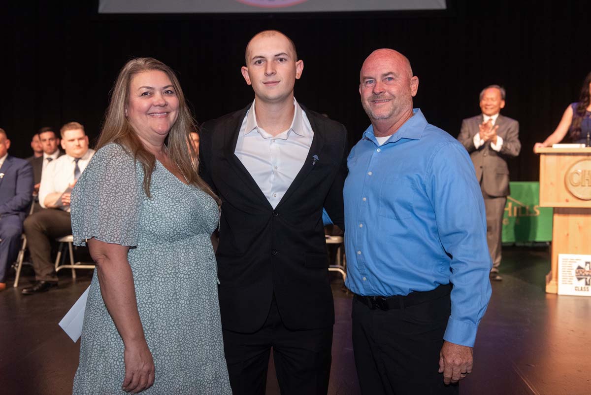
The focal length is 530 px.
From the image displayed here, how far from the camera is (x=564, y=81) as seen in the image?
29.0 ft

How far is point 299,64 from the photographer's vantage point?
2221 millimetres

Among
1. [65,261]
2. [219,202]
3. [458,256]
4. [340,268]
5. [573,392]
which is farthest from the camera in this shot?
[65,261]

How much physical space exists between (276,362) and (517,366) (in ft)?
6.33

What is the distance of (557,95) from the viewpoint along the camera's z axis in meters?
8.91

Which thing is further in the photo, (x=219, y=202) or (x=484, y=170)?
(x=484, y=170)

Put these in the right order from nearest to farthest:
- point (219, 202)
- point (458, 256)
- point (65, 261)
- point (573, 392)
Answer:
point (458, 256) < point (219, 202) < point (573, 392) < point (65, 261)

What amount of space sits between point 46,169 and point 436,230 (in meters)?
5.40

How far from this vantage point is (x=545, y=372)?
128 inches

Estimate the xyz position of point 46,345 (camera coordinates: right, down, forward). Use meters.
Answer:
(-1.79, 1.06, 3.82)

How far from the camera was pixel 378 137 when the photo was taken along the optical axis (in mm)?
2104

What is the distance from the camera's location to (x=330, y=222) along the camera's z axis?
2416 mm

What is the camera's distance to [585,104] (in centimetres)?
536

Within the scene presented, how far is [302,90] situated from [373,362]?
24.3 feet

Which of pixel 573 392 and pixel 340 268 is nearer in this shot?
pixel 573 392

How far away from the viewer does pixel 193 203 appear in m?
1.82

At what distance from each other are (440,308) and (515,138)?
4.62m

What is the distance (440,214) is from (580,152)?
3.92m

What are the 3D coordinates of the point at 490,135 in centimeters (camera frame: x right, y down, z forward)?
(213, -68, 583)

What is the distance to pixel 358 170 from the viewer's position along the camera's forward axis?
2.06 meters

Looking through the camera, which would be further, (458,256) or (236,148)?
(236,148)

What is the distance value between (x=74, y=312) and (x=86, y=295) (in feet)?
0.34

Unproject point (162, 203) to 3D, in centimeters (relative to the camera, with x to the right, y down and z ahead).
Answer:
(-43, 2, 174)
